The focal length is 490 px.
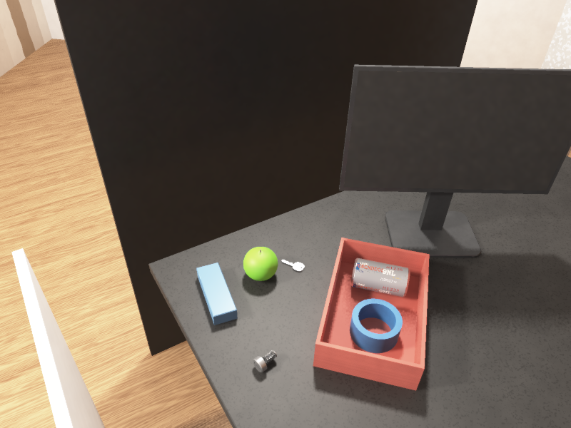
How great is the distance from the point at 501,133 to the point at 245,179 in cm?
79.6

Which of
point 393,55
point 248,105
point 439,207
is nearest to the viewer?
point 439,207

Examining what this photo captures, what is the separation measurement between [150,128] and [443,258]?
0.82m

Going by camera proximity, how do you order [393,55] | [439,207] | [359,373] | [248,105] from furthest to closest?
[393,55], [248,105], [439,207], [359,373]

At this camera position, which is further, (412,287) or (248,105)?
(248,105)

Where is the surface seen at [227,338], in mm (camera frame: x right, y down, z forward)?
(-120, 257, 1001)

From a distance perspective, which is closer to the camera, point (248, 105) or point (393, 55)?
point (248, 105)

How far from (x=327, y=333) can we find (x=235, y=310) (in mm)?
200

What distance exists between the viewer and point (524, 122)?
1.04 metres

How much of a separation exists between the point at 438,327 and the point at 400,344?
10.1 cm

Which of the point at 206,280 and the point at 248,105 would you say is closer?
the point at 206,280

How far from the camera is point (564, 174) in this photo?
147.6cm

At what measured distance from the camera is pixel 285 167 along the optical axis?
164.3cm

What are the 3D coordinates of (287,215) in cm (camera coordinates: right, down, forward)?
(0.5, 0.3, 130.1)

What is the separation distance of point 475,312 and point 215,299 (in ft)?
1.86

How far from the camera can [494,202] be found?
4.477 feet

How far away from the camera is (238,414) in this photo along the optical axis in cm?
87.9

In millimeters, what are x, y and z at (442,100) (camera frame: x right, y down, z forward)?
(325, -234, 1004)

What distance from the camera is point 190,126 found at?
4.432 ft

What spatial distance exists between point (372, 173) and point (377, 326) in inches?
13.58

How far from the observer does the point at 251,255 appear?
42.80 inches

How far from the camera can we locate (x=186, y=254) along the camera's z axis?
1181 mm

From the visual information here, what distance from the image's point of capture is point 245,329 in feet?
3.34
